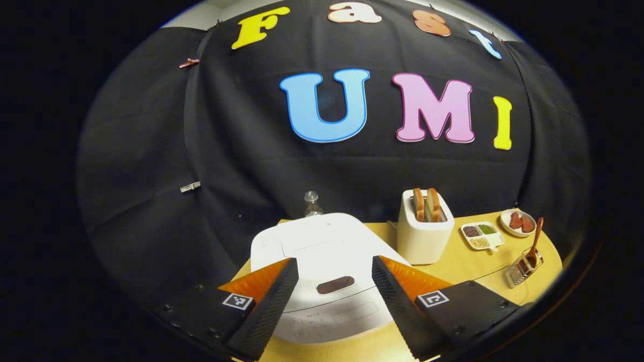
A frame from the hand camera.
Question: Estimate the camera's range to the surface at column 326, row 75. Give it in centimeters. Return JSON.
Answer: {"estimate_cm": 52}

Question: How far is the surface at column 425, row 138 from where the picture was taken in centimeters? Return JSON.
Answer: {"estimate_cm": 53}

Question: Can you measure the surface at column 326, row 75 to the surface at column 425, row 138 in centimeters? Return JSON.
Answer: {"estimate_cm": 44}

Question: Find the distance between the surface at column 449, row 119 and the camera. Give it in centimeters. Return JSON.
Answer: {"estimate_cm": 48}

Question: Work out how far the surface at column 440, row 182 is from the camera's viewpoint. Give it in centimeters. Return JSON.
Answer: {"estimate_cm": 57}

